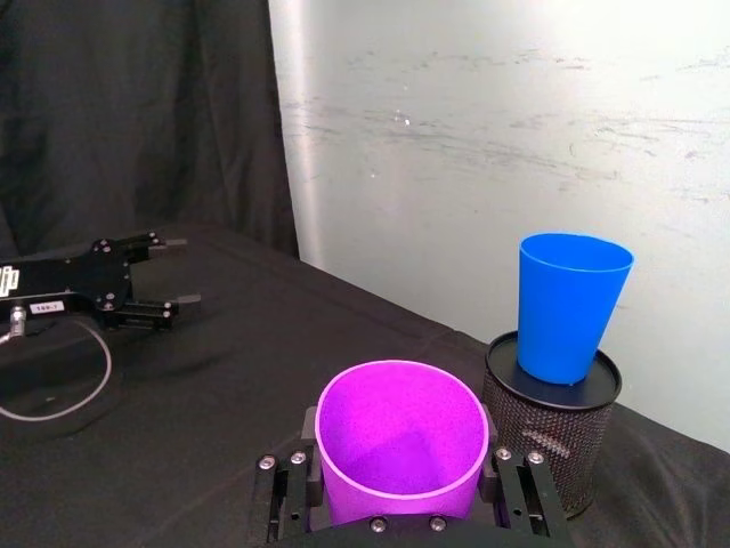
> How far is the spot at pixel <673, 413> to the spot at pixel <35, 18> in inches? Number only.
43.6
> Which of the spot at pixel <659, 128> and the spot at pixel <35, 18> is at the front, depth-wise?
spot at pixel <659, 128>
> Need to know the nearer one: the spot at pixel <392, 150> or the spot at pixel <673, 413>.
spot at pixel <673, 413>
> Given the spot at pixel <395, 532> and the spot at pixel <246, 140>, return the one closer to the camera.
spot at pixel <395, 532>
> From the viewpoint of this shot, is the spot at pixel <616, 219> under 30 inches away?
Yep
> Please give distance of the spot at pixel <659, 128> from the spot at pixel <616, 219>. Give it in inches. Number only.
5.0
